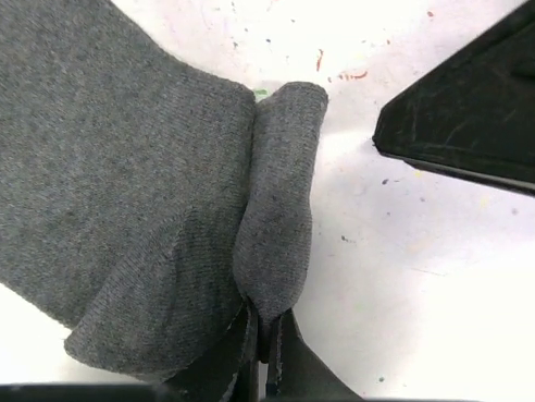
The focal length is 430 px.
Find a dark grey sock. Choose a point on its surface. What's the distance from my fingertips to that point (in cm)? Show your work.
Where the fingertips would meet: pixel (270, 313), depth ≈ 14.9 cm
Dark grey sock: pixel (273, 241), depth ≈ 14.1 cm
Forward = object depth - fingertip depth = 14.1 - 14.9 = -0.8 cm
Right of the fingertips ≈ 0.1 cm
Down from the fingertips ≈ -2.5 cm
Distance = √(forward² + right² + down²) = √((-0.8)² + 0.1² + (-2.5)²) = 2.6 cm
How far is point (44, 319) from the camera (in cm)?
12.8
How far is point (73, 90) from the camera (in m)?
0.125
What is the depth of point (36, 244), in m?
0.121
